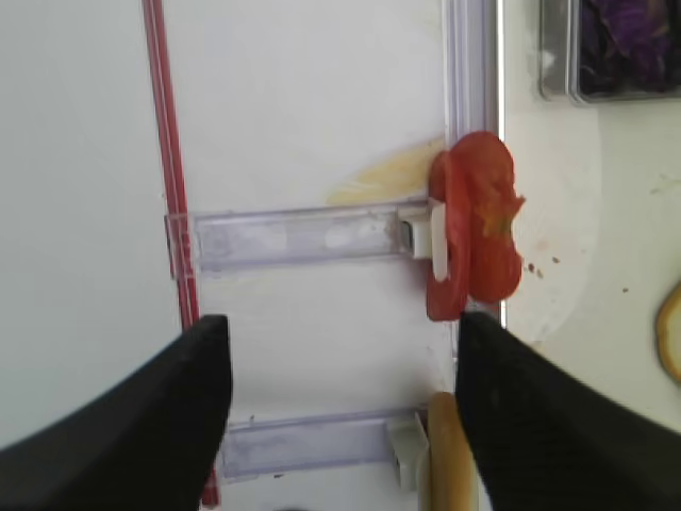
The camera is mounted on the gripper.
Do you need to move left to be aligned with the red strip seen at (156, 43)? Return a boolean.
true
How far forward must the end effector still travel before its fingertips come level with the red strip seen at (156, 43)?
8.1 in
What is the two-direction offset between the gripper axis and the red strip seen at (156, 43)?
left 4.0 in, then up 2.4 in
